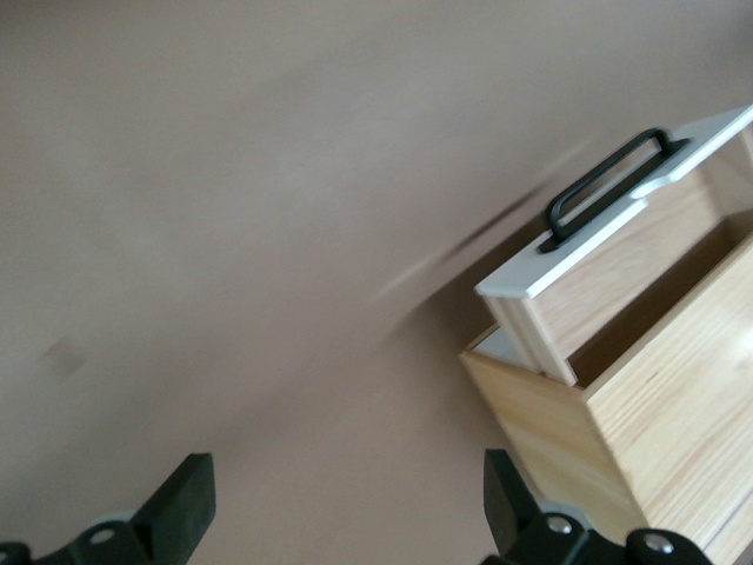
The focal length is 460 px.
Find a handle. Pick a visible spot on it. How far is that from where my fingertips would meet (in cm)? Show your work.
Where the fingertips would meet: at (351, 460), depth ≈ 16.4 cm
Handle: at (562, 230), depth ≈ 40.0 cm
Ahead = object depth - fingertip depth = 40.0 - 16.4 = 23.6 cm
Right of the fingertips ≈ 17.1 cm
Down from the fingertips ≈ -11.3 cm
Total distance = √(ahead² + right² + down²) = √(23.6² + 17.1² + (-11.3)²) = 31.3 cm
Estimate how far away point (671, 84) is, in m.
0.64
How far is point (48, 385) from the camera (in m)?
0.41
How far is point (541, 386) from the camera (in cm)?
41.7
